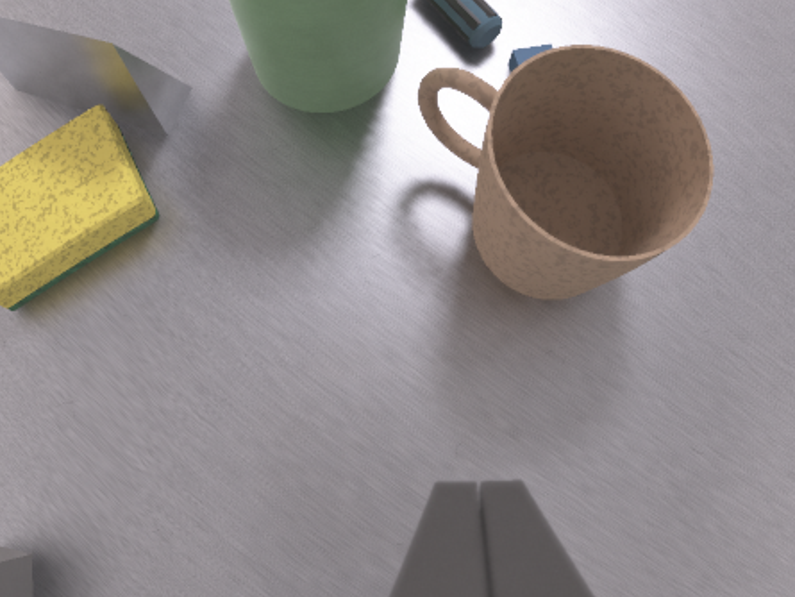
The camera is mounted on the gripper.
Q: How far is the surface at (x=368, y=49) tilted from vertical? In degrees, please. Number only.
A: 2
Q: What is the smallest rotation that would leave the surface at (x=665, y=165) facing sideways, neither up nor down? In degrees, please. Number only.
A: 4
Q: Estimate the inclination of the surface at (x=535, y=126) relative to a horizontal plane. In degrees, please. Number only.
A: 85
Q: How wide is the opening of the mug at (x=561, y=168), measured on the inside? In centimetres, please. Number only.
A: 9.6
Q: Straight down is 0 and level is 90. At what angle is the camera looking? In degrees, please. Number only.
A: 13
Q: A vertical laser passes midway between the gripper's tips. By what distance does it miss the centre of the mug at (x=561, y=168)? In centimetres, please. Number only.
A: 14.8
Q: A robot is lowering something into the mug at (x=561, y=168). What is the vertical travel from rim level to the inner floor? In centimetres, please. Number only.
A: 9.3
